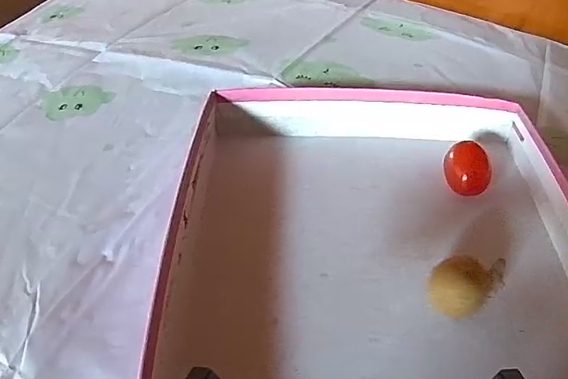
Operator: I'm curious how wide the blurred tan fruit near (457, 288) is.
Robot: About 2.5 centimeters.
Operator: What's the 3D distance the red tomato near (467, 169) to the pink-rimmed white tray near (171, 241)?
Robot: About 14.9 centimeters.
Operator: What depth would a depth sensor at the camera report for the red tomato near (467, 169)?
Robot: About 24.0 centimeters.
Operator: How far into the scene is the pink-rimmed white tray near (171, 241), counting from the camera?
Robot: About 18.2 centimeters.
